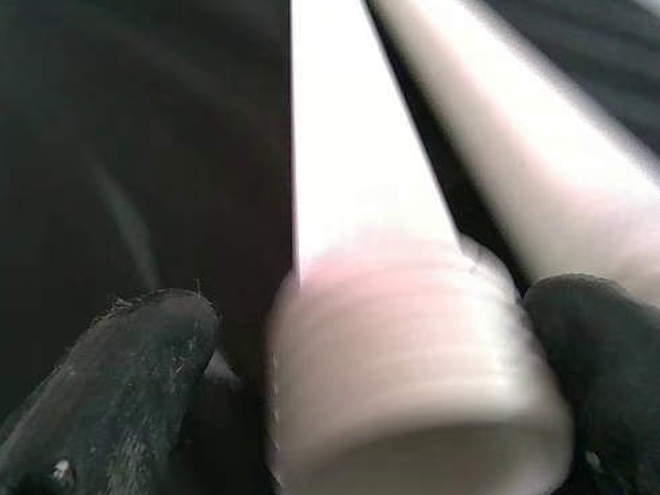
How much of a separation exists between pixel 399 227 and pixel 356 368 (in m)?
0.04

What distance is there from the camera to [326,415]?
2.97 inches

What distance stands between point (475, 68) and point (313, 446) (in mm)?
131

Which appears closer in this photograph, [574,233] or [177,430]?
[177,430]

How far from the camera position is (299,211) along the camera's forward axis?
117mm

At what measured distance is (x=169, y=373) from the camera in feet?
0.24

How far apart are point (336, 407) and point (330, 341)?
1.0 cm

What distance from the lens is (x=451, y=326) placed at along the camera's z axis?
0.255 feet

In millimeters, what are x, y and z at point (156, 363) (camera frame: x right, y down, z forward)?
(-23, 15, 71)

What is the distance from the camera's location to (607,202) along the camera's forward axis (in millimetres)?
113

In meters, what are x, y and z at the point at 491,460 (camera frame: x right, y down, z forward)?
(0.025, 0.033, 0.084)

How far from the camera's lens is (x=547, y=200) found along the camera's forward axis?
4.90 inches

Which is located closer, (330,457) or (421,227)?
(330,457)

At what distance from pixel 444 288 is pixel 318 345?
21mm

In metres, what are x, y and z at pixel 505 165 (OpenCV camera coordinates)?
(0.044, -0.021, 0.140)

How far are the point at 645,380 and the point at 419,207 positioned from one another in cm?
5.7

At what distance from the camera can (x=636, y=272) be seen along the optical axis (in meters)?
0.10

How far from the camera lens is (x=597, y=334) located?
77 millimetres

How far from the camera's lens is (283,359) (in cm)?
9.0

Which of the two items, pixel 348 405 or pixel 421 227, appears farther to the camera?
pixel 421 227

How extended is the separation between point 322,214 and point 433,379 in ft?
0.16
